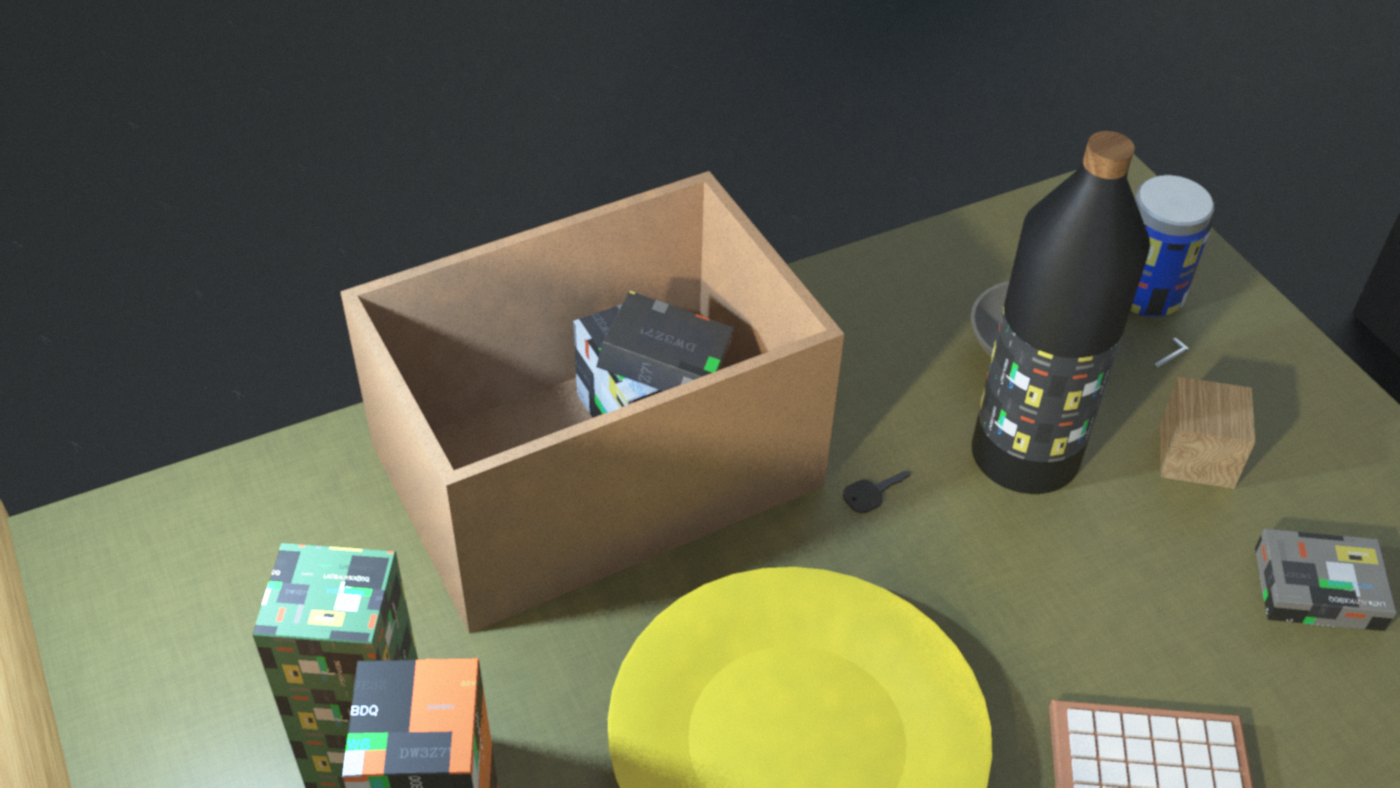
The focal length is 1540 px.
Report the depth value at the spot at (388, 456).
117 cm.
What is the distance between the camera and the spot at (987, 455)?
120 cm.
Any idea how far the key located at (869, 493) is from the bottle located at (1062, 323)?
22 cm.
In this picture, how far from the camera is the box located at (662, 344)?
115 cm.
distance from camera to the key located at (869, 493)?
120 cm.
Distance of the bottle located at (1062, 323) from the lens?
107 cm.
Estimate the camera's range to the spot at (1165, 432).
123 cm.
